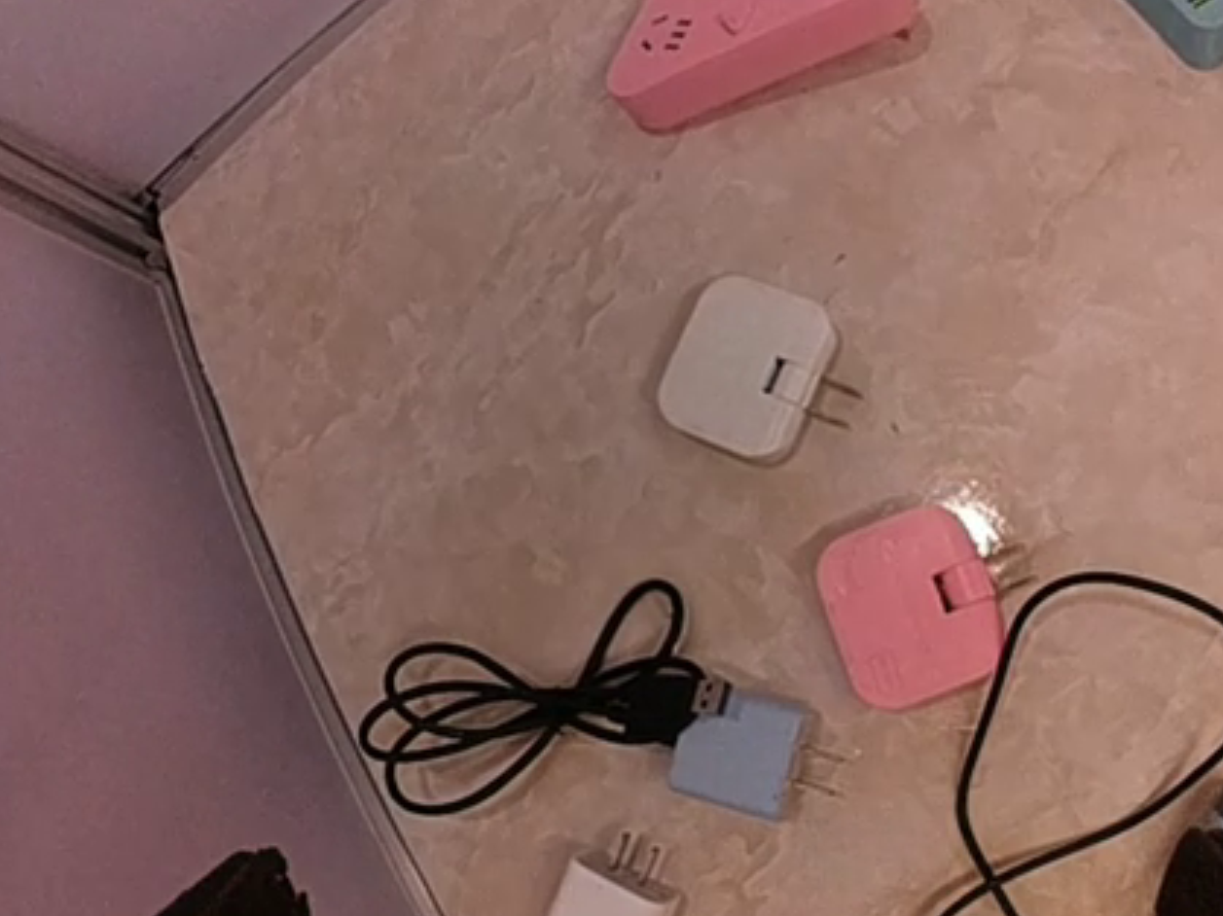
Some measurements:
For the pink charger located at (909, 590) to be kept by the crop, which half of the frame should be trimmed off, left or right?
Left
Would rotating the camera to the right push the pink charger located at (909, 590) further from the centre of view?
No
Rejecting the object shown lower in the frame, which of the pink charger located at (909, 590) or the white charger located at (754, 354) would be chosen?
The white charger
